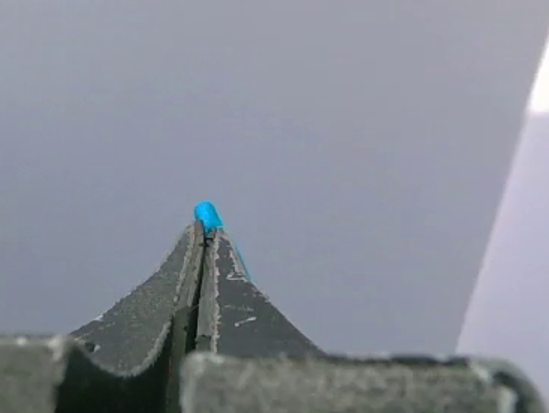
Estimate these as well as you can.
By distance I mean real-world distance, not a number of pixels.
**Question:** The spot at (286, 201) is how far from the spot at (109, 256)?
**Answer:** 0.268 meters.

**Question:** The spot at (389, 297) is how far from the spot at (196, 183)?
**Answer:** 0.424 meters.

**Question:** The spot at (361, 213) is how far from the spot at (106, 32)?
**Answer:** 0.482 meters.

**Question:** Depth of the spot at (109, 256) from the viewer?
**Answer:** 0.759 meters.

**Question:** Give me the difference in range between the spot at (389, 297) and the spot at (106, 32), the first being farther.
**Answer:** 0.349 meters.

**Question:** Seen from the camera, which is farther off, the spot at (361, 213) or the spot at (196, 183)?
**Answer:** The spot at (361, 213).

